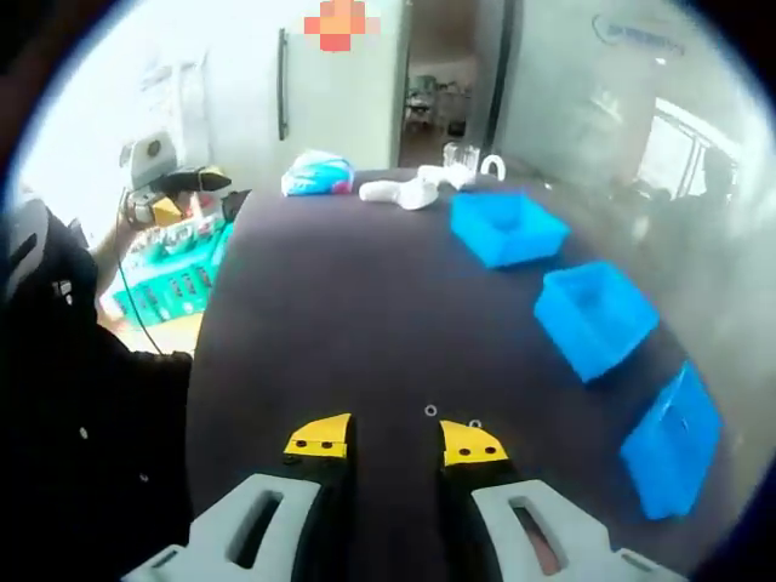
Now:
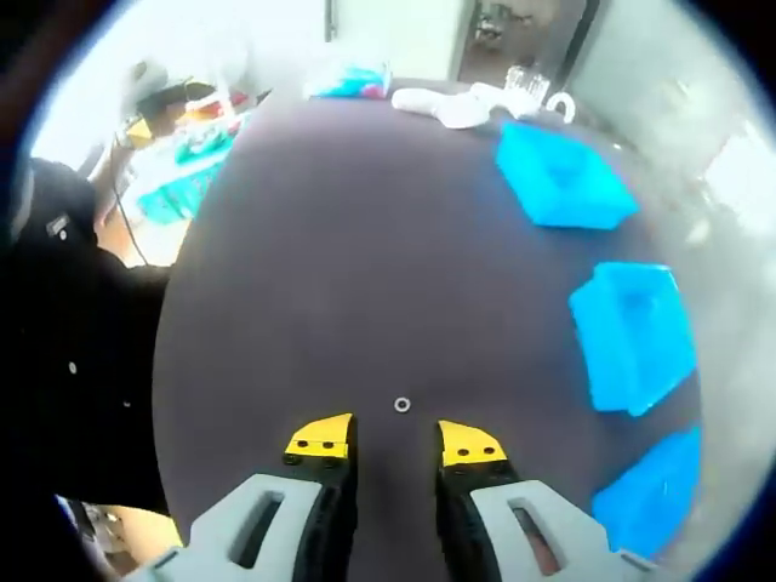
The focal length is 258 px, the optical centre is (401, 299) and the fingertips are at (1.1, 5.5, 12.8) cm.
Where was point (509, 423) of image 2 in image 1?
[502, 415]
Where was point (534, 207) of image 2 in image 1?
[486, 254]
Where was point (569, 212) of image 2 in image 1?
[515, 250]
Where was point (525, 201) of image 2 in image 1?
[479, 252]
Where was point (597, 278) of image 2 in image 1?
[547, 286]
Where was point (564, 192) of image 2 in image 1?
[508, 235]
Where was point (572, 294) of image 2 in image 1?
[534, 307]
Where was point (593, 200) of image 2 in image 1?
[533, 234]
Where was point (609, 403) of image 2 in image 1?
[591, 372]
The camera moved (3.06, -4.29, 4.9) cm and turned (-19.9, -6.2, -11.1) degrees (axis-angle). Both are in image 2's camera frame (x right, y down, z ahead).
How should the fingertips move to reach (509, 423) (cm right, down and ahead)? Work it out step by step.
Same point in image 1: (502, 415)
Lens distortion: noticeable, but triangulation still works here
With the camera's turn undone = (502, 415) rotated by (19.9, 6.2, 11.1) degrees = (509, 340)
Shift in y = 340 - 423 = -83 px
Pixels from centre = 340 - 299 = 41 px
Depth = (focal length × move down - pixels from centre × move ahead) / shift = (258 × (-4.29) - 41 × 4.9) / (-83) = (-1106.82 - 200.9) / (-83) = -1307.72 / (-83) = 15.8 cm
Right of the camera ≈ 7.8 cm
Down from the camera ≈ 9.0 cm
From the fingertips = (right, down, depth) - fingertips = (7.8, 9.0, 15.8) - (1.1, 5.5, 12.8) = (6.7, 3.5, 3.0) cm
If I closed now, would that point be between the fingertips? no
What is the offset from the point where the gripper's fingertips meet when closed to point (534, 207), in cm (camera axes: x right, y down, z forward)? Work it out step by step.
Same point in image 1: (486, 254)
Lens distortion: too large to triangulate
Depth ≈ 22.2 cm
Right of the camera ≈ 13.2 cm
Down from the camera ≈ -9.2 cm
From the fingertips = (right, down, depth) - fingertips = (13.2, -9.2, 22.2) - (1.1, 5.5, 12.8) = (12.1, -14.7, 9.4) cm
If I closed now, would that point be between the fingertips? no
